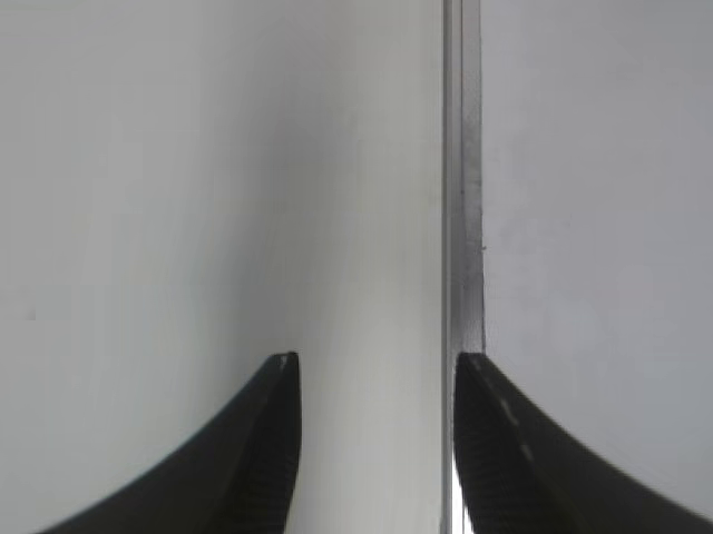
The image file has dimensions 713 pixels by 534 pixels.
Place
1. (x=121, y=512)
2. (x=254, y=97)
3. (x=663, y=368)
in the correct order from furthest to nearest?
(x=254, y=97), (x=663, y=368), (x=121, y=512)

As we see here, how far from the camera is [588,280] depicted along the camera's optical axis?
29.0 centimetres

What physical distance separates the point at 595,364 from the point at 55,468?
0.289 meters

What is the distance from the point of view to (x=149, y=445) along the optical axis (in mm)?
293

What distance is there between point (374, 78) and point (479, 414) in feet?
0.847

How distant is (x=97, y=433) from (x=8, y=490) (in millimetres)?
56

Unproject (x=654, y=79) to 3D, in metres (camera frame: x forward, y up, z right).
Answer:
(0.304, 0.093, 0.164)

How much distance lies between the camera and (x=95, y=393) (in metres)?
0.299

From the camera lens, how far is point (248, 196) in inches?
12.26

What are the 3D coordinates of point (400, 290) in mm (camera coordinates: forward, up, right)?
(299, -23, 24)

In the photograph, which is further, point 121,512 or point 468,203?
point 468,203

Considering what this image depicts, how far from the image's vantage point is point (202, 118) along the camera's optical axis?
32.0cm

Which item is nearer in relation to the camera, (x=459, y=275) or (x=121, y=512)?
(x=121, y=512)

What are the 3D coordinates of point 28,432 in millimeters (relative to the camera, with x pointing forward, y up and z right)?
(297, -99, -177)

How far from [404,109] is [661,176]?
0.142 meters

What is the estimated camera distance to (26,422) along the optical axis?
298mm

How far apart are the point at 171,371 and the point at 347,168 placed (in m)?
0.148

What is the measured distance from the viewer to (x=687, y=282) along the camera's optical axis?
287 mm

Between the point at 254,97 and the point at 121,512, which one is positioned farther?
the point at 254,97

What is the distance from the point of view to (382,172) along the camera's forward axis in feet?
1.015

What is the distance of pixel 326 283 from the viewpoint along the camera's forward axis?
0.990 feet

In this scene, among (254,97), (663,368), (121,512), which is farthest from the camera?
(254,97)

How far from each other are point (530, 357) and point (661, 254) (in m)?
0.088
